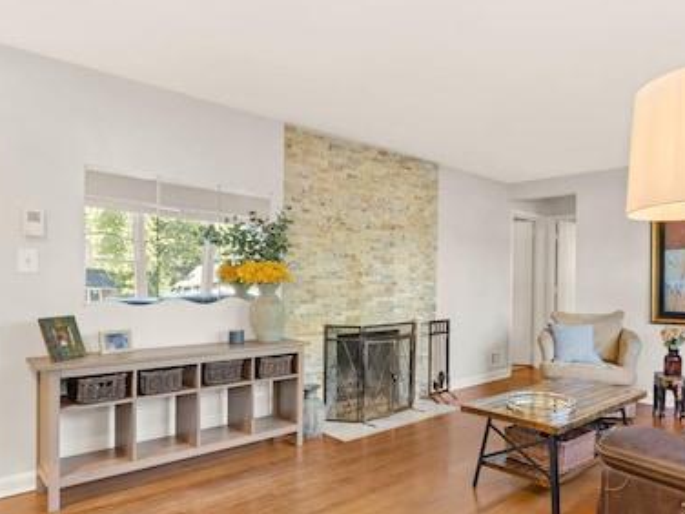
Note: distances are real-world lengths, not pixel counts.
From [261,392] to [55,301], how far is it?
1486 mm

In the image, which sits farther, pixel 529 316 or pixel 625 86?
pixel 529 316

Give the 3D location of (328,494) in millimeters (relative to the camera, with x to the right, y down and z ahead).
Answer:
(-66, 1341, 2867)

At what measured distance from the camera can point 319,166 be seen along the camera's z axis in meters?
4.53

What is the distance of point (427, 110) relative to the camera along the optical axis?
3.80 metres

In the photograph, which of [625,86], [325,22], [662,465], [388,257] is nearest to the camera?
[662,465]

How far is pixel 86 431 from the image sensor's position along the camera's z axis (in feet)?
11.0

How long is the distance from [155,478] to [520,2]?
3258 millimetres

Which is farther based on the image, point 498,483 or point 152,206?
point 152,206

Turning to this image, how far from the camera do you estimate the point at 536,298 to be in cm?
698

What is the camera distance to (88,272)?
3.43 meters

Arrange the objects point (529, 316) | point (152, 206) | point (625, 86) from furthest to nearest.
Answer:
point (529, 316) → point (152, 206) → point (625, 86)

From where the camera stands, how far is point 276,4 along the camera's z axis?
2.50 m

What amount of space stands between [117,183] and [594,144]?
3.80 metres

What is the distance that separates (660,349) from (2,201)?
17.5 feet

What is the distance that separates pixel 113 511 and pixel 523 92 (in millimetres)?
3402

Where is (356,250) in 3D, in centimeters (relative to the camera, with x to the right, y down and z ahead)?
(15, -5, 477)

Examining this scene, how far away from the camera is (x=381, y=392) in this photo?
14.9ft

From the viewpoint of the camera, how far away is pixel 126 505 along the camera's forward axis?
9.39ft

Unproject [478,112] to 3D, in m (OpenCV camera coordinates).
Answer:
(1.01, -1.06, 3.77)

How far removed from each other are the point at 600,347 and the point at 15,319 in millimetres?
4503

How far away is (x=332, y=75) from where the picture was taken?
3254 millimetres

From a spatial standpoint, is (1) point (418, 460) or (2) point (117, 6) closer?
(2) point (117, 6)
